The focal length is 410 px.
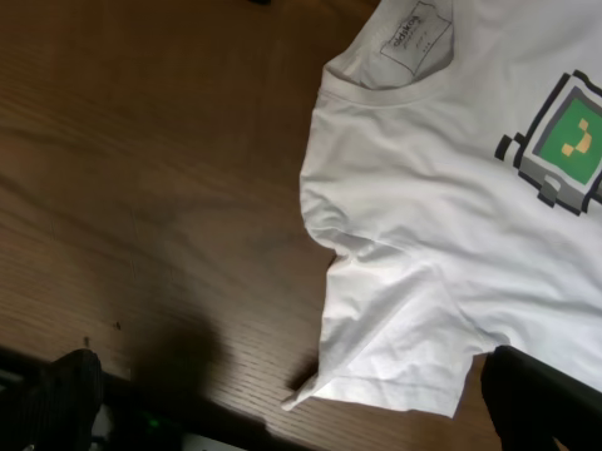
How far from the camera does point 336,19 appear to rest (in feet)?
1.155

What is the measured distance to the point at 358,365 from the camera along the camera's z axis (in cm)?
36.4

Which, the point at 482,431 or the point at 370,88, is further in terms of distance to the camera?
the point at 482,431

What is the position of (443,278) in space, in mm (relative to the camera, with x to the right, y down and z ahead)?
(126, 47, 362)

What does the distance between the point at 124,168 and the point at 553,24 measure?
393mm

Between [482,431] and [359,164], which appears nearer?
[359,164]

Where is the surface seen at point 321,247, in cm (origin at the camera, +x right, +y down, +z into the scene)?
(1.8, 2.0, 36.5)

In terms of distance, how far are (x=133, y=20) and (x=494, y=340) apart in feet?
1.399

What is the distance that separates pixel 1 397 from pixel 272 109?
319 millimetres

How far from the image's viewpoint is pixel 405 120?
34.9 centimetres

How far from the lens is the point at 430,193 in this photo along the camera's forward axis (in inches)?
13.90

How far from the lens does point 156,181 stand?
0.359 metres

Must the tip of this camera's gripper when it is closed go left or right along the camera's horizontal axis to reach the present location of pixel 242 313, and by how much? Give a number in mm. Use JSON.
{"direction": "left", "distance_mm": 50}

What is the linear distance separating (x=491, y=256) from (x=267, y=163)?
0.213 m

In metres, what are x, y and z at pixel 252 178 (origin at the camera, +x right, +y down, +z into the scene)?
(-0.043, -0.042, 0.360)

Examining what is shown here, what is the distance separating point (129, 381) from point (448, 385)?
0.290 m

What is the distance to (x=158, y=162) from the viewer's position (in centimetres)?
35.8

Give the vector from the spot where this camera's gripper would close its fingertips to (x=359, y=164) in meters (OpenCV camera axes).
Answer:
(0.053, -0.086, 0.256)

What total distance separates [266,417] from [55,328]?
0.209m

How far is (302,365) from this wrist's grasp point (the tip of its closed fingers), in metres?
0.293

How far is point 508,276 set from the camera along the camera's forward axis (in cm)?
36.2

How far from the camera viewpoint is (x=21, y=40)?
34.7cm

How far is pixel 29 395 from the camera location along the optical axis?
69 millimetres

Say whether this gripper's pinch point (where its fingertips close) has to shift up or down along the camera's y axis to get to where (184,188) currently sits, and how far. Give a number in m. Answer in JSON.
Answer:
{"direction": "up", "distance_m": 0.066}
